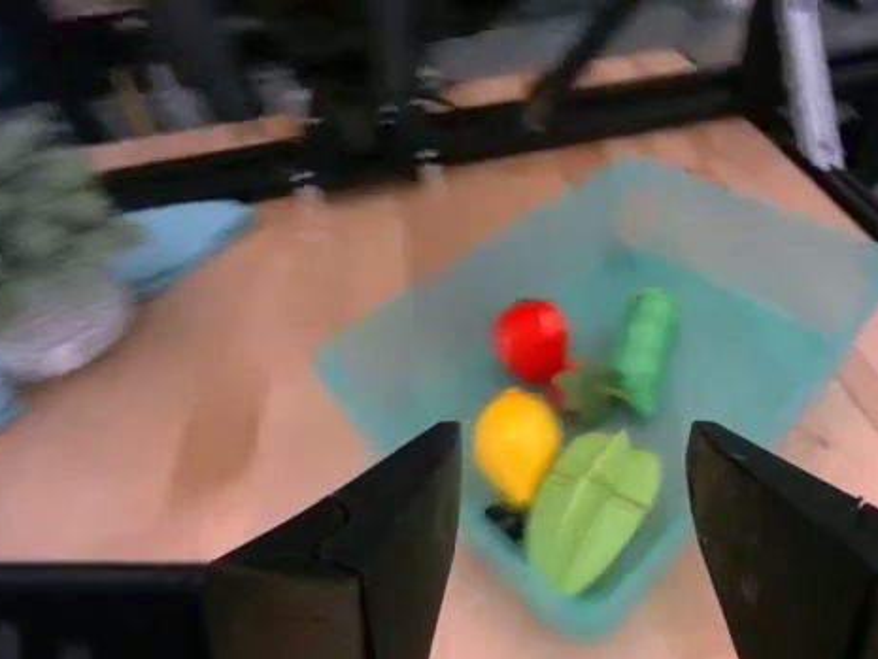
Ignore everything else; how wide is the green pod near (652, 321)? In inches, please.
~1.2 inches
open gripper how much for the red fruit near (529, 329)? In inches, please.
~1.6 inches
